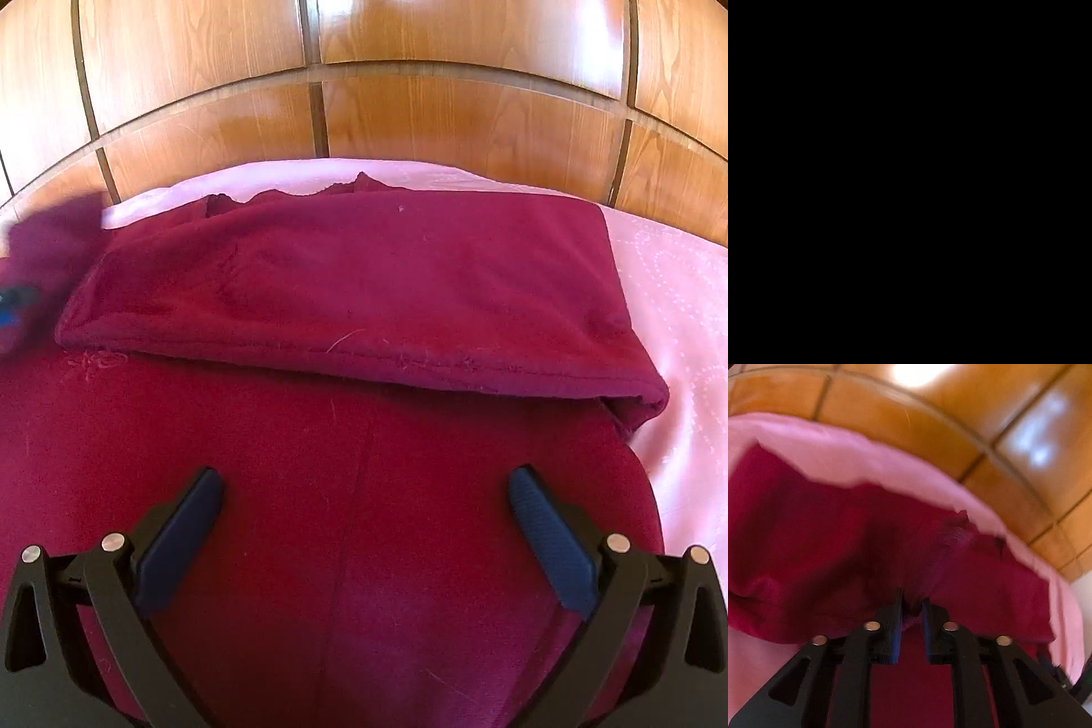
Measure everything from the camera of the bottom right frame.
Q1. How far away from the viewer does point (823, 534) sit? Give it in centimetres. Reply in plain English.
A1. The depth of point (823, 534) is 15.2 cm.

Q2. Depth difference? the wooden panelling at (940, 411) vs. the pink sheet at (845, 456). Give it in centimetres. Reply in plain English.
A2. The wooden panelling at (940, 411) sits deeper in the scene than the pink sheet at (845, 456), by 3.7 cm.

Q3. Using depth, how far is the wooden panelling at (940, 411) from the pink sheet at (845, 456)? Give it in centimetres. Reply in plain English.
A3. The straight-line distance between the wooden panelling at (940, 411) and the pink sheet at (845, 456) is 21.3 cm.

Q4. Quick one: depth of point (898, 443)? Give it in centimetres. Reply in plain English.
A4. Point (898, 443) appears at a camera distance of 32.7 cm.

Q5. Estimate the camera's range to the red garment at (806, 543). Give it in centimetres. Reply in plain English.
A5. The depth of the red garment at (806, 543) is 14.0 cm.

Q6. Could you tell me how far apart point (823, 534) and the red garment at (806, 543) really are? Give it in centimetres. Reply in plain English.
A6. The red garment at (806, 543) lies at a distance from point (823, 534) of about 1.9 cm.

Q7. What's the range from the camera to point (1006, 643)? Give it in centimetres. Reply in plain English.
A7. In camera coordinates, point (1006, 643) has a depth of 6.1 cm.

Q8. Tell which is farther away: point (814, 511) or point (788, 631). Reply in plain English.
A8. Of the two, point (814, 511) and point (788, 631), the farther is point (814, 511).

